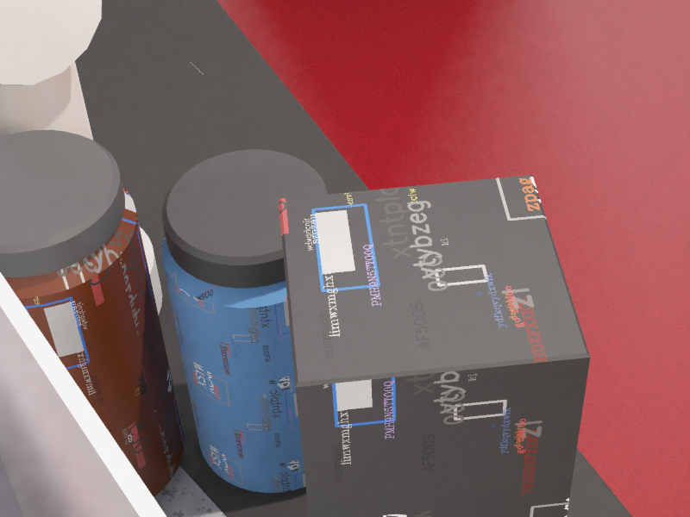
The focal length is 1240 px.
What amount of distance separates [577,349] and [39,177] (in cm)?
20.4

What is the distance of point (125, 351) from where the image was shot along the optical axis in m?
0.444

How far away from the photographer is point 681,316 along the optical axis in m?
1.454

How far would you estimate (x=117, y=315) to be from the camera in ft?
1.415

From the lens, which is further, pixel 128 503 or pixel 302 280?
pixel 302 280

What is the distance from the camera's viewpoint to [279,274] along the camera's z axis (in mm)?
423

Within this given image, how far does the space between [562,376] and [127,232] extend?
179 mm

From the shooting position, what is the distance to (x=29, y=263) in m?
0.400

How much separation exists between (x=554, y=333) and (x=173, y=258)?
0.561 feet

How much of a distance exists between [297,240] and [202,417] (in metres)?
0.175

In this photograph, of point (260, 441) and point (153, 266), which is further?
point (153, 266)

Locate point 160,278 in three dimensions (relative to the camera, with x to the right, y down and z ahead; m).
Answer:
(-0.089, 0.010, 0.602)

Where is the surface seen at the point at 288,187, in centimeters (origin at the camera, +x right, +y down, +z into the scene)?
(-2.0, -2.5, 44.1)

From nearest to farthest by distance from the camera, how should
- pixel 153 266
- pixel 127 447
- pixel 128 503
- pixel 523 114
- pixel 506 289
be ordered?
pixel 128 503 → pixel 506 289 → pixel 127 447 → pixel 153 266 → pixel 523 114

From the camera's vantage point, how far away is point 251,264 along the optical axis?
416 mm

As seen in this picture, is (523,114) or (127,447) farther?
(523,114)

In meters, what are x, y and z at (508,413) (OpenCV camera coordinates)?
(0.041, 0.039, 0.314)

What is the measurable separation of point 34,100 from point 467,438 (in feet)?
0.797

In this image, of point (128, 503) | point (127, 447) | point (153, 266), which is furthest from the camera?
point (153, 266)

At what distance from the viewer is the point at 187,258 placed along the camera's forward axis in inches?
16.71

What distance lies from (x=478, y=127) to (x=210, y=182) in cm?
130.5

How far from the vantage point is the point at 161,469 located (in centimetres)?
49.8

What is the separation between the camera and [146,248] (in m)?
0.569
